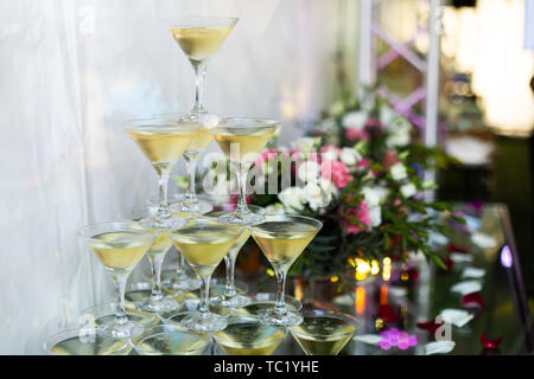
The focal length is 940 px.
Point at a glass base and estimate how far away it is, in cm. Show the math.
Pixel: (163, 223)
Edge pixels: (139, 223), (185, 222)
Span in pixels = √((185 − 139)² + (223 − 222)²) = 46 px
Actual span ≈ 6.5 cm
Depth = focal length × actual span ÷ span in pixels = 940 × 6.5 ÷ 46 = 132.8 cm
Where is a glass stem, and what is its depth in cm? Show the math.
Pixel: (120, 299)
Edge pixels: (120, 274), (121, 325)
Span in pixels = √((121 − 120)² + (325 − 274)²) = 51 px
Actual span ≈ 7.0 cm
Depth = focal length × actual span ÷ span in pixels = 940 × 7.0 ÷ 51 = 129.0 cm
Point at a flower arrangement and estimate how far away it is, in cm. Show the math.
Pixel: (354, 187)
Edge pixels: (228, 173), (449, 209)
Span in pixels = √((449 − 228)² + (209 − 173)²) = 224 px
Actual span ≈ 42.3 cm
Depth = focal length × actual span ÷ span in pixels = 940 × 42.3 ÷ 224 = 177.5 cm
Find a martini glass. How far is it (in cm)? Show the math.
Pixel: (118, 264)
Edge pixels: (115, 222), (122, 338)
Span in pixels = √((122 − 115)² + (338 − 222)²) = 116 px
Actual span ≈ 15.4 cm
Depth = focal length × actual span ÷ span in pixels = 940 × 15.4 ÷ 116 = 124.8 cm
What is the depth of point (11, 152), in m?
1.239
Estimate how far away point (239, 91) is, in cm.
210.5
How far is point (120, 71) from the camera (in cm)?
151.2
